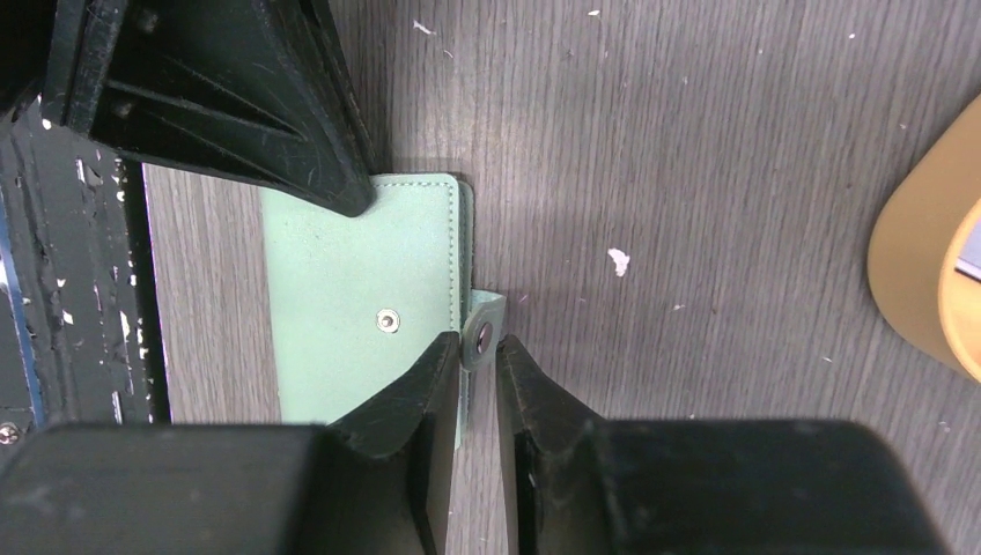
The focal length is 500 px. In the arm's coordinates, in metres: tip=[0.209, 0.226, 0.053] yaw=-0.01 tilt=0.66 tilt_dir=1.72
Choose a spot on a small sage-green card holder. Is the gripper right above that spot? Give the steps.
Small sage-green card holder: pixel (369, 272)
Spot straight below the gripper: (480, 329)
Offset right in the picture ≈ -0.041 m
Offset up in the picture ≈ 0.015 m
Picture right, in the arm's axes = (cos(yaw), sin(yaw)) = (cos(-0.01), sin(-0.01)) = (1.000, -0.010)
Picture up, in the arm's axes = (-sin(yaw), cos(yaw)) = (0.010, 1.000)
Move = offset right * picture right + offset up * picture up = -0.041 * (1.000, -0.010) + 0.015 * (0.010, 1.000) = (-0.041, 0.015) m
Goal = tip + move = (0.209, 0.226) + (-0.041, 0.015) = (0.168, 0.241) m
Distance to move = sqrt((-0.041)^2 + 0.015^2) = 0.044 m
Lined up (within 0.02 m)? 0.044 >= 0.02, so no
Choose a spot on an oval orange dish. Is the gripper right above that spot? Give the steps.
Oval orange dish: pixel (928, 297)
Spot straight below the gripper: (480, 329)
Offset right in the picture ≈ 0.121 m
Offset up in the picture ≈ 0.018 m
Picture right, in the arm's axes = (cos(yaw), sin(yaw)) = (cos(-0.01), sin(-0.01)) = (1.000, -0.010)
Picture up, in the arm's axes = (-sin(yaw), cos(yaw)) = (0.010, 1.000)
Move = offset right * picture right + offset up * picture up = 0.121 * (1.000, -0.010) + 0.018 * (0.010, 1.000) = (0.121, 0.017) m
Goal = tip + move = (0.209, 0.226) + (0.121, 0.017) = (0.330, 0.243) m
Distance to move = sqrt(0.121^2 + 0.017^2) = 0.122 m
Lined up (within 0.02 m)? 0.122 >= 0.02, so no
